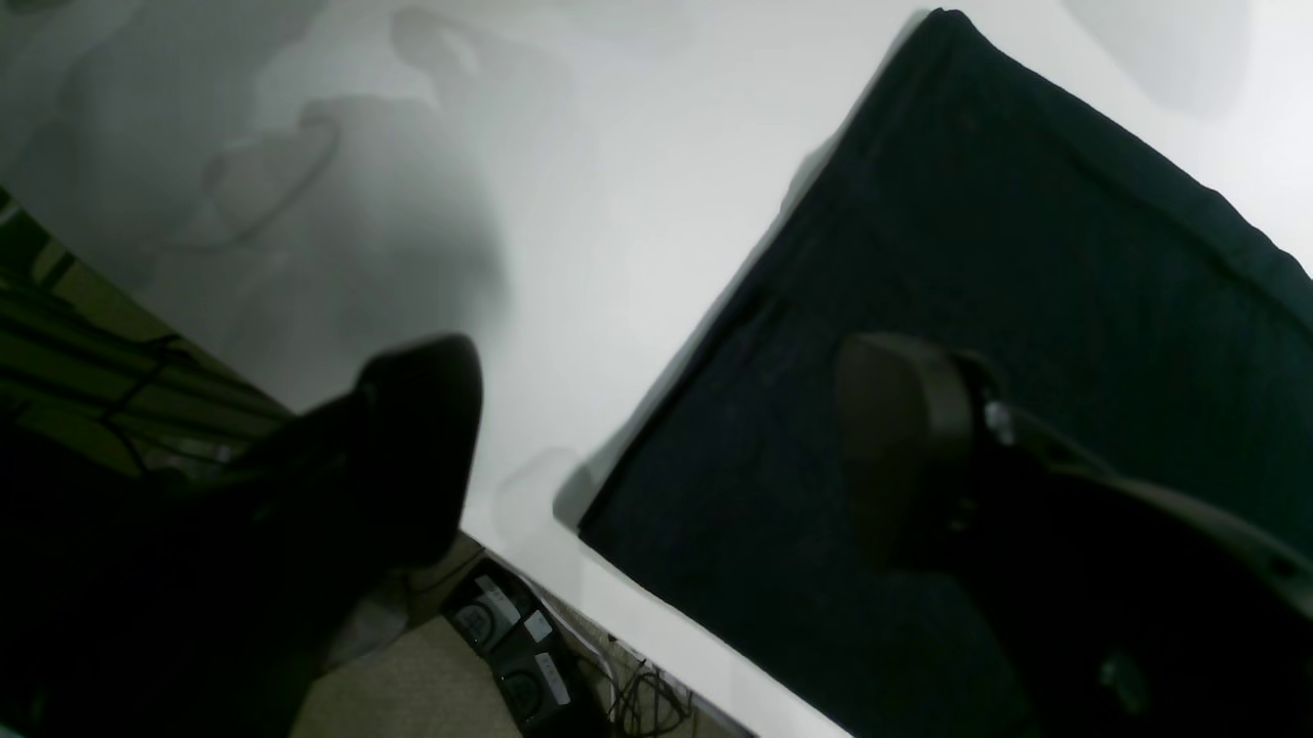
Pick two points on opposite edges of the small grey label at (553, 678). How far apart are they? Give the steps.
Physical size ≈ 7.9 cm
Edge pixels: (540, 653), (566, 703)
Size in the image = √((566 - 540)² + (703 - 653)²) = 56 px
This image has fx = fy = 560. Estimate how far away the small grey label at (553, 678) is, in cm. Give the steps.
Depth = focal length × physical size / size in the image = 560 × 7.9 / 56 = 79.0 cm
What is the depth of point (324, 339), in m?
0.24
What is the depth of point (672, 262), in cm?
25.3
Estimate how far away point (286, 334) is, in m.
0.24
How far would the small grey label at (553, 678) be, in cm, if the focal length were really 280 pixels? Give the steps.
Depth = focal length × physical size / size in the image = 280 × 7.9 / 56 = 39.5 cm
